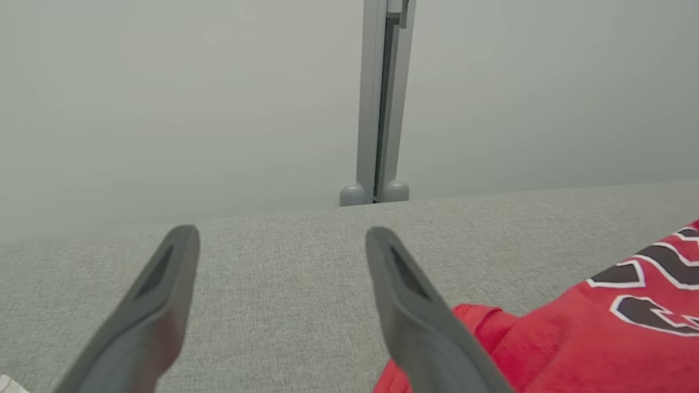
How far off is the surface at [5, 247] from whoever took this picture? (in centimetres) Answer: ~34.1 cm.
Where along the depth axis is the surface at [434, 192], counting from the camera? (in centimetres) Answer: ~73.0 cm.
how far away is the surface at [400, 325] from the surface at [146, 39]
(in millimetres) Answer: ~559 mm.
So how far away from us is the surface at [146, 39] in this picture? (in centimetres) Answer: ~52.4 cm.
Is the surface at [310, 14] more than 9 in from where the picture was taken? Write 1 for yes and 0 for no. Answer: 1
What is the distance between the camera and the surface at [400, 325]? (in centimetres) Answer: ~8.3 cm.
